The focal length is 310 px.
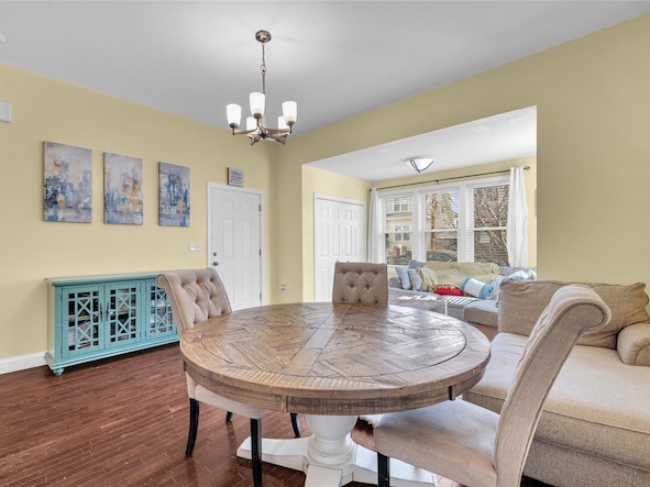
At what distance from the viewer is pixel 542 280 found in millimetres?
2391

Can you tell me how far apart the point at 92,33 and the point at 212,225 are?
232 centimetres

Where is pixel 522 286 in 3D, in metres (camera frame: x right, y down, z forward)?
(1.50, 0.33, 2.43)

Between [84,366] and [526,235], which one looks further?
[526,235]

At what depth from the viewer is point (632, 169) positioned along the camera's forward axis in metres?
2.30

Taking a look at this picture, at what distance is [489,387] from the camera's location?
1.61 meters

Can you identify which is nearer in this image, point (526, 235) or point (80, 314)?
point (80, 314)

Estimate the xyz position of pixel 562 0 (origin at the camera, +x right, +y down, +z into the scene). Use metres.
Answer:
(1.56, -1.60, 2.11)

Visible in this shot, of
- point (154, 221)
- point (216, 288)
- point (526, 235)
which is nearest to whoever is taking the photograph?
point (216, 288)

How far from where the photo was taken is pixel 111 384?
2.60 metres

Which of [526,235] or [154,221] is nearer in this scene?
[154,221]

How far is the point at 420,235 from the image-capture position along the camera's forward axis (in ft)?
19.7

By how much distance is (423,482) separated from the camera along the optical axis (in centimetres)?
149

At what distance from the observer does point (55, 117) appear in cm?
299

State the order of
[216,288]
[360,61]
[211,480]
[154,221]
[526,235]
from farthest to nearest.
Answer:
1. [526,235]
2. [154,221]
3. [360,61]
4. [216,288]
5. [211,480]

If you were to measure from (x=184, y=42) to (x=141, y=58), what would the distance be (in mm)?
521

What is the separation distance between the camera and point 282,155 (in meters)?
4.89

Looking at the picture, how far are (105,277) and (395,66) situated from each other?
3.38 m

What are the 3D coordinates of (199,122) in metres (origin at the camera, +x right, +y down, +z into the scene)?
(-1.63, -1.57, 4.04)

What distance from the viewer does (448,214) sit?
570 cm

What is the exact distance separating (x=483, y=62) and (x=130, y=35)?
290 cm

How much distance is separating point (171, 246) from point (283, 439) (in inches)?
109

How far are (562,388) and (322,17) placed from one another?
262 cm
